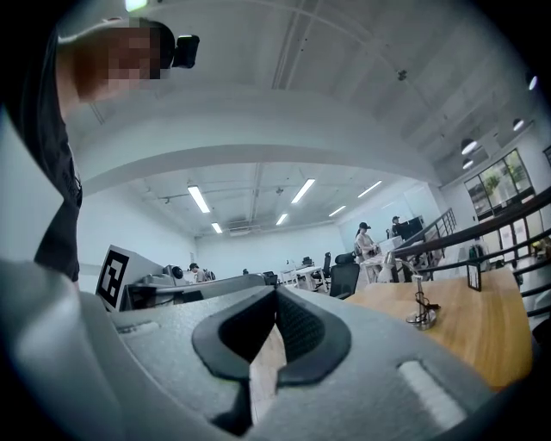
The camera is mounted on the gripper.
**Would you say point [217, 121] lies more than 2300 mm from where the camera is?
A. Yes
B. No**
B

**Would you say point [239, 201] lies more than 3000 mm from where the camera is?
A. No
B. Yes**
B

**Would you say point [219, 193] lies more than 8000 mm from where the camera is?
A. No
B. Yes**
A

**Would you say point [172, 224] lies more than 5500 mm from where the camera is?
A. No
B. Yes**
A

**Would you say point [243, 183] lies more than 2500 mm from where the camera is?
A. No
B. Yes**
B

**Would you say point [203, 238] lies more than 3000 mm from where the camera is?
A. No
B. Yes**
B

